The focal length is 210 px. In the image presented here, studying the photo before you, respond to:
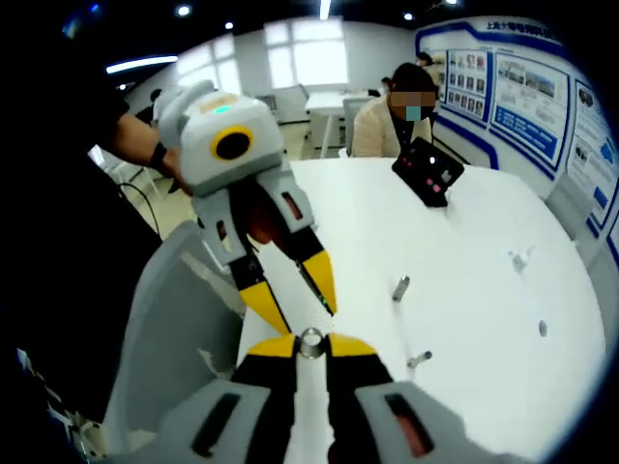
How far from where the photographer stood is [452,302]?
0.277 metres

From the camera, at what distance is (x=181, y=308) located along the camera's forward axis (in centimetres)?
24.9

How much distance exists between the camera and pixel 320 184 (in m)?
0.562

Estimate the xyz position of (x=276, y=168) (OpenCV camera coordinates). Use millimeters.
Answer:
(-30, -58, 157)

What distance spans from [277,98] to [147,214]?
10.835ft

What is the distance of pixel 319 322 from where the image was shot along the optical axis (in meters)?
0.287

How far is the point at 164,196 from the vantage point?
7.627ft

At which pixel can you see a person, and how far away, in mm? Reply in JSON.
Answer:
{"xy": [392, 116], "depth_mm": 653}

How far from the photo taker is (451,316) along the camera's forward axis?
0.260m

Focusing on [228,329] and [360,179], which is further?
[360,179]

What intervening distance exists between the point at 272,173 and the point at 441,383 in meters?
0.337

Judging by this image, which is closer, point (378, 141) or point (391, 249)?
point (391, 249)

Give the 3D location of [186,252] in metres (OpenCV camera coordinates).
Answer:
(-0.192, 0.020, 0.266)

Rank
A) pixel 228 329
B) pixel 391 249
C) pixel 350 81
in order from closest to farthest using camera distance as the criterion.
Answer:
pixel 228 329 < pixel 391 249 < pixel 350 81

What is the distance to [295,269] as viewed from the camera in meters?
0.362

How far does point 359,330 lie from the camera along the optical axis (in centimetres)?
27.2

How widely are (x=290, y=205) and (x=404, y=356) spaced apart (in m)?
0.254

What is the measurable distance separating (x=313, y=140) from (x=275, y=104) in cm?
192.0
